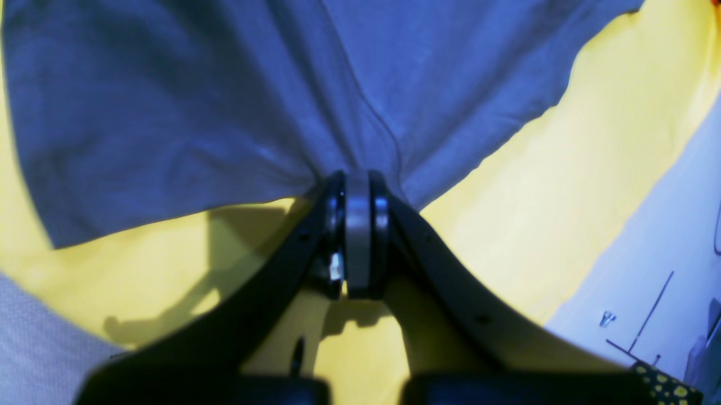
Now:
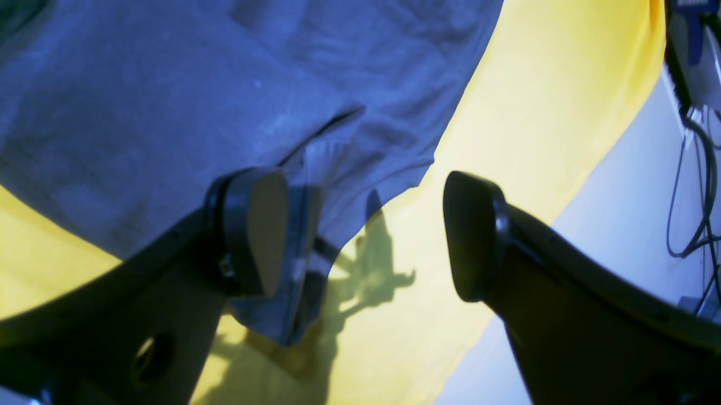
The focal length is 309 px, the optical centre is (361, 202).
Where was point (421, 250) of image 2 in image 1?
[555, 166]
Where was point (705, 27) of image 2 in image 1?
out of view
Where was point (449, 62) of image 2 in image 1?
out of view
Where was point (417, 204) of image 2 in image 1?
[562, 114]
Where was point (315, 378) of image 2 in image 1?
hidden
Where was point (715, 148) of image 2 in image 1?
out of view
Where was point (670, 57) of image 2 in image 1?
out of view
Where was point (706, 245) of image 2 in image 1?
out of view
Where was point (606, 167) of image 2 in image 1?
[712, 129]
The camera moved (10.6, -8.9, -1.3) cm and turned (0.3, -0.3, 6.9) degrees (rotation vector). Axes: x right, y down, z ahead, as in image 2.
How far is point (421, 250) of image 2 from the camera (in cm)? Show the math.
In image 1: (555, 166)
Lens distortion: small
Without the rotation = (555, 166) rotated by (-0.3, 0.3, -6.9) degrees = (551, 144)
Shift in x = 551 - 421 = 130 px
Pixels from centre = 551 - 361 = 190 px
Depth = (focal length · move right - pixels from centre · move ahead) / shift = (309 · 10.6 - 190 · (-1.3)) / 130 = (3275.4 - (-247)) / 130 = 3522.4 / 130 = 27.1 cm
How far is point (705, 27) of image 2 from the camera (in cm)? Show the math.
In image 1: out of view, so can't triangulate
Estimated depth ≈ 33.1 cm
